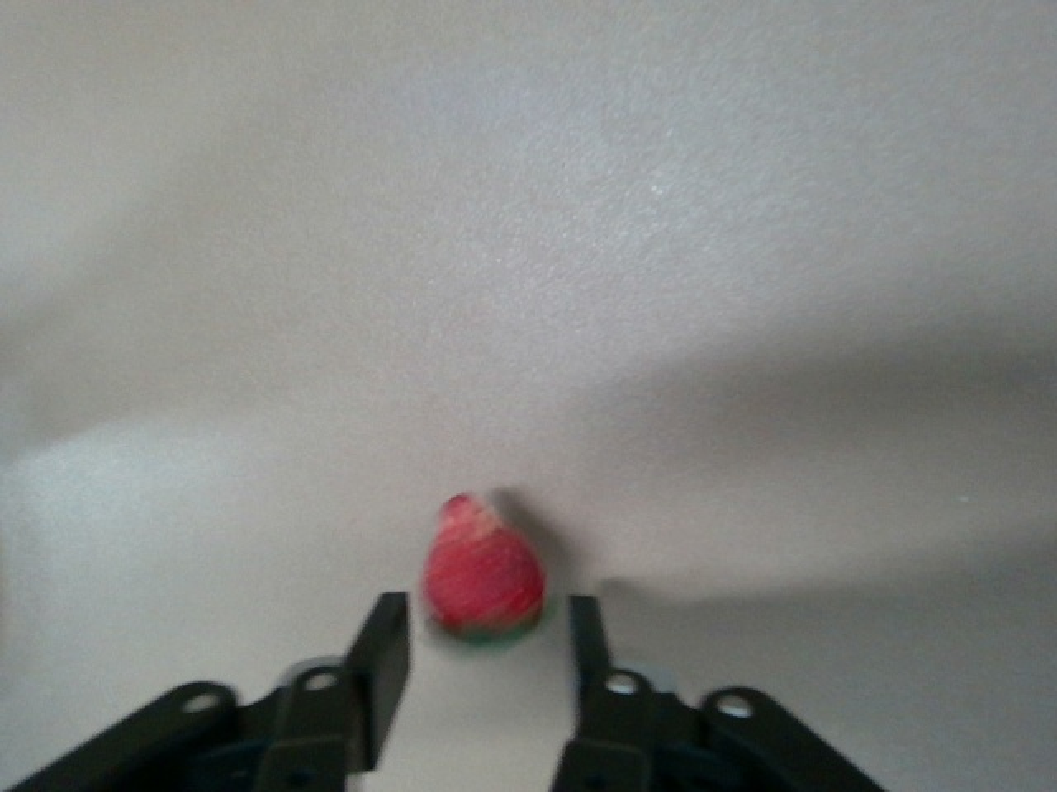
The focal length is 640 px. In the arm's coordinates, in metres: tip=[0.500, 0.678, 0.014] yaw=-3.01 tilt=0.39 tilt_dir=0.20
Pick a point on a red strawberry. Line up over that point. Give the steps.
Red strawberry: pixel (483, 581)
Going straight down, the gripper lands at: (490, 630)
Error right in the image ≈ 0.002 m
Error up in the image ≈ 0.017 m
Image right, in the arm's axes = (cos(yaw), sin(yaw)) = (cos(-3.01), sin(-3.01)) = (-0.991, -0.131)
Image up, in the arm's axes = (-sin(yaw), cos(yaw)) = (0.131, -0.991)
Move = error right × image right + error up × image up = 0.002 × (-0.991, -0.131) + 0.017 × (0.131, -0.991) = (0.000, -0.017) m
New position = tip + move = (0.500, 0.678) + (0.000, -0.017) = (0.500, 0.661) m
Distance to move = √(0.000² + (-0.017)²) = 0.017 m
Lined up before the move (within 0.02 m)? 0.017 < 0.02, so yes
